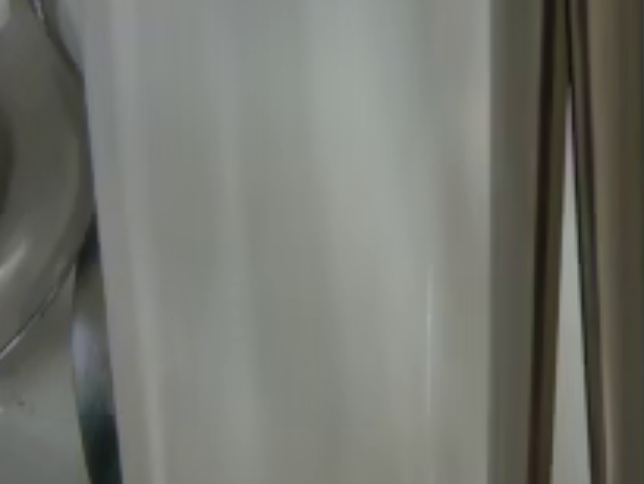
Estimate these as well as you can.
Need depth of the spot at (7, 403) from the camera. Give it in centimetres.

21.5 cm

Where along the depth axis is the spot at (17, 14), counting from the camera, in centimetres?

19.7 cm

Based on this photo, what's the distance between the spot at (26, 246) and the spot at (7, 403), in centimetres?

3.9 cm

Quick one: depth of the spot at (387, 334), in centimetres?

16.1 cm

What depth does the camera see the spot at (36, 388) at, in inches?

8.2 in

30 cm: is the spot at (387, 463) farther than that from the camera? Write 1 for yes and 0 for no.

0

